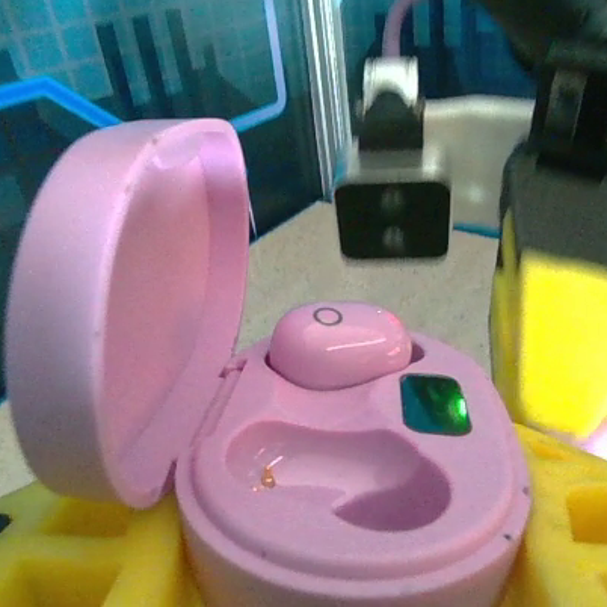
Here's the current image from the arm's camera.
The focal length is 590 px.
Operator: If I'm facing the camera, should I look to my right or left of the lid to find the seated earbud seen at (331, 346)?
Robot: Left
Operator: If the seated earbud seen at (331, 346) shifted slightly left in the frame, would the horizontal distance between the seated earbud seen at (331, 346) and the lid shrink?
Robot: Yes
